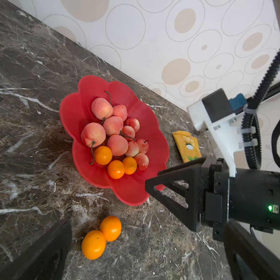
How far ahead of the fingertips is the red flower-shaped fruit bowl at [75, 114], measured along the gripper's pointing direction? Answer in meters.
0.199 m
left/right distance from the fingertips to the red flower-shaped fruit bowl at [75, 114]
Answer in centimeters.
left: 12.4 cm
